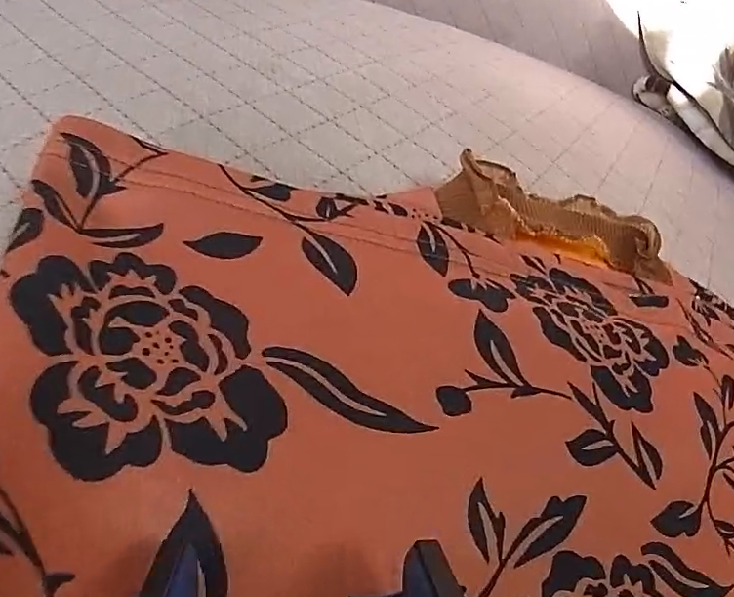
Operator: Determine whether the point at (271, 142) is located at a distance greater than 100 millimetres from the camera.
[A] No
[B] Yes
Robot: B
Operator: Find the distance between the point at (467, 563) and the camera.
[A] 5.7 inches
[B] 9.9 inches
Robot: A
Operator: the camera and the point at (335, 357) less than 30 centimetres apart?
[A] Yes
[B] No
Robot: A
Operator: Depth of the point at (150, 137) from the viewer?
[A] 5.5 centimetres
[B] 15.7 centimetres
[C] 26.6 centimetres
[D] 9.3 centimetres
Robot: C
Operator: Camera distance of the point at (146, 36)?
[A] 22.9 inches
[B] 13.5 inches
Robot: B
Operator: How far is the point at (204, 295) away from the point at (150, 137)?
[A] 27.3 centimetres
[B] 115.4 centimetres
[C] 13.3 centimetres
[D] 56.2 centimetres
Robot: C
